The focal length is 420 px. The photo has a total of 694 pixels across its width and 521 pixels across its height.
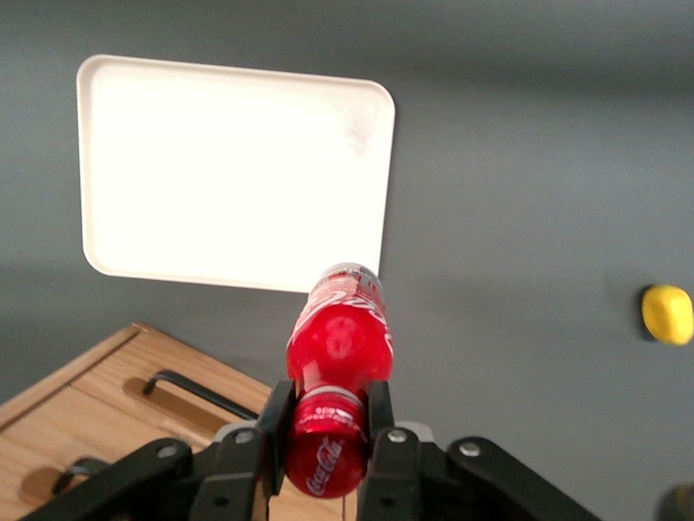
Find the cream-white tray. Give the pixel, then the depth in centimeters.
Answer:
[233,175], 52.3 centimeters

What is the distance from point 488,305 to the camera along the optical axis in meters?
0.566

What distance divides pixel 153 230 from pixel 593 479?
730mm

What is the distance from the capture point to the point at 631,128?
521 millimetres

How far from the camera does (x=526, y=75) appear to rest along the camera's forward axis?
50.5cm

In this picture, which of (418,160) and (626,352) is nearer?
(418,160)

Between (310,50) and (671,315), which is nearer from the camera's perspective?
(310,50)

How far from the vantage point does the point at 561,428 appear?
60.8 centimetres

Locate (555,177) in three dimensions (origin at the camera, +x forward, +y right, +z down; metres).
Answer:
(0.531, 0.260, -0.107)

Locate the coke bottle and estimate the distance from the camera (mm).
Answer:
[339,338], 181 mm

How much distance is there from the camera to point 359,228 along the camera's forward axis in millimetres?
538

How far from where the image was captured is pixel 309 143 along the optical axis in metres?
0.516

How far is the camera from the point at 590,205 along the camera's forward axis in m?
0.540

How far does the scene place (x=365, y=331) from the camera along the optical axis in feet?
0.617

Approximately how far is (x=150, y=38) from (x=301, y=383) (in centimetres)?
49.9

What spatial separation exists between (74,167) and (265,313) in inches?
11.82

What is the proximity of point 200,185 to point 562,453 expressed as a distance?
2.097 ft

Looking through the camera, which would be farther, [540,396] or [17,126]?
[540,396]

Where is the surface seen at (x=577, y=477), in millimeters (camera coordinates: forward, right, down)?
(626, 341, 327)
